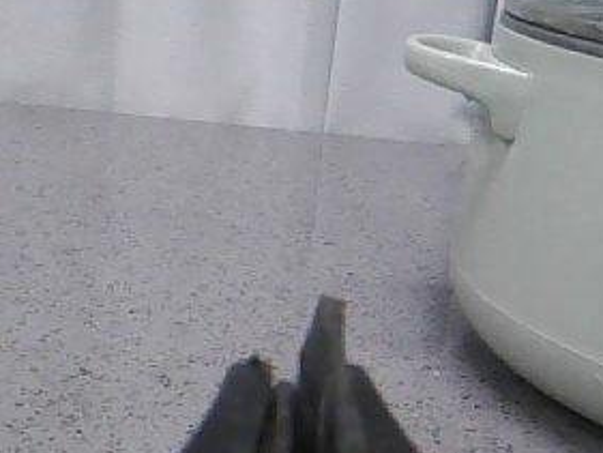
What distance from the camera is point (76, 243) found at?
1.649 ft

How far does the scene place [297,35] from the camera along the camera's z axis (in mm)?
764

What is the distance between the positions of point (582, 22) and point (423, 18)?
1.421 feet

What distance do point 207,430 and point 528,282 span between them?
10.47 inches

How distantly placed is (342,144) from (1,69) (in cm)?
25.3

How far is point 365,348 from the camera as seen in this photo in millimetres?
420

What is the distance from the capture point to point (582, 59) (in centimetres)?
33.6

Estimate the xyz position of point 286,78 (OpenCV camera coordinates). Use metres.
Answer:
(-0.011, -0.110, 0.777)

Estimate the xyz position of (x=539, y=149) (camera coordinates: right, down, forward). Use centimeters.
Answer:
(8.0, -2.6, 35.3)

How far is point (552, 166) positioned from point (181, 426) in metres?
0.149

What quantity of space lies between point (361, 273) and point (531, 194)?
6.26 inches

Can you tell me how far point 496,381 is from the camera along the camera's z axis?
1.323 ft

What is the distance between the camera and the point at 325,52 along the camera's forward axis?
30.28 inches

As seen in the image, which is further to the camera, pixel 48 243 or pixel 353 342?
pixel 48 243

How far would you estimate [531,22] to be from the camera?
0.366 meters

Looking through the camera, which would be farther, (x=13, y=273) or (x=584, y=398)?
(x=13, y=273)

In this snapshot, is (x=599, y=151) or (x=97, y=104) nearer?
(x=599, y=151)

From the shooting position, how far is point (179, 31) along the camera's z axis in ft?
2.501

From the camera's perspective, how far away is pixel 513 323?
36.3 cm

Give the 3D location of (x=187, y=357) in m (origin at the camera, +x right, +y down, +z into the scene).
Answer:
(-0.043, 0.049, 0.397)

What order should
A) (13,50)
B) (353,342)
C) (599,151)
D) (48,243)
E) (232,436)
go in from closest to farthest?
(232,436)
(599,151)
(353,342)
(48,243)
(13,50)

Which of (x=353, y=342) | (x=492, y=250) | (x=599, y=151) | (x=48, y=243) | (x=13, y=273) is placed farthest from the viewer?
(x=48, y=243)

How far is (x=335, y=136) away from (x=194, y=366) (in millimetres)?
424
